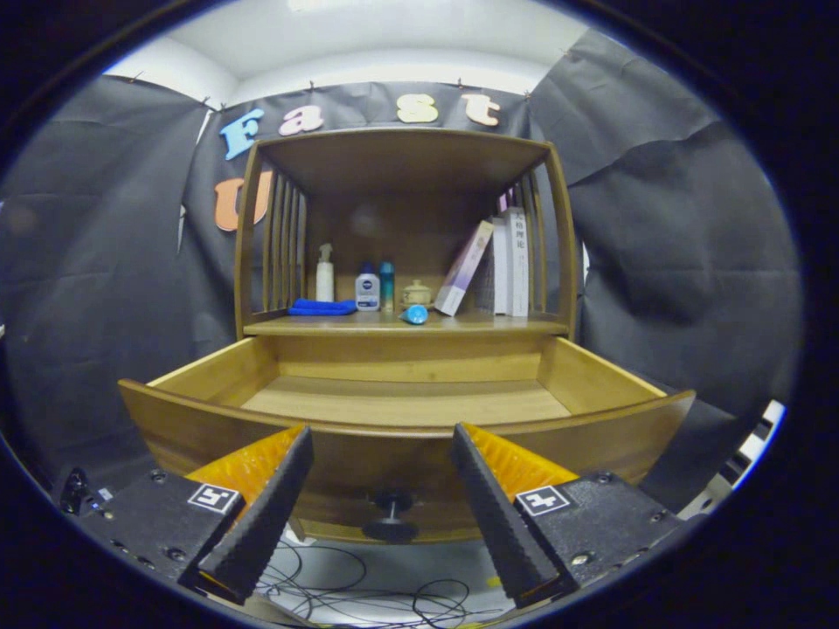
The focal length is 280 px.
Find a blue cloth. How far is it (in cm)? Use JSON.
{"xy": [321, 307], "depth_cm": 58.8}
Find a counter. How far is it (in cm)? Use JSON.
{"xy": [487, 326], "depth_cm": 41.5}
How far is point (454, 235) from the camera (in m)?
0.704
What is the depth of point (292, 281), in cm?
63.2
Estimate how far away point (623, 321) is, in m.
0.714
